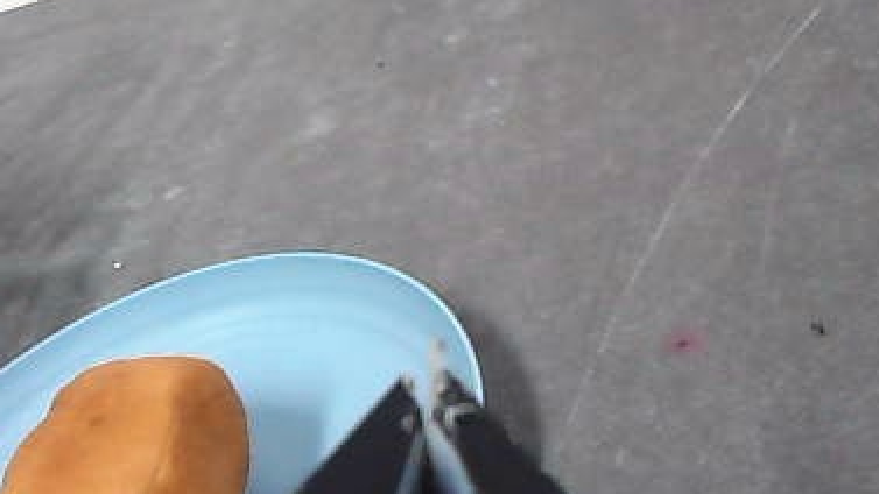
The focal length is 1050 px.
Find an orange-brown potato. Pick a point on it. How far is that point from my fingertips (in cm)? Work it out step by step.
Where the fingertips would meet: at (427, 402), depth ≈ 13.4 cm
Orange-brown potato: at (113, 483), depth ≈ 25.2 cm
Forward = object depth - fingertip depth = 25.2 - 13.4 = 11.8 cm
Right of the fingertips ≈ -7.5 cm
Down from the fingertips ≈ 4.2 cm
Distance = sqrt(forward^2 + right^2 + down^2) = sqrt(11.8^2 + (-7.5)^2 + 4.2^2) = 14.6 cm
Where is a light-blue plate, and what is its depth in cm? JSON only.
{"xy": [292, 336], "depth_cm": 35.5}
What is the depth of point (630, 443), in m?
0.278
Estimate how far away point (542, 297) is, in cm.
34.0
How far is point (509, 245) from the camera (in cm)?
36.8
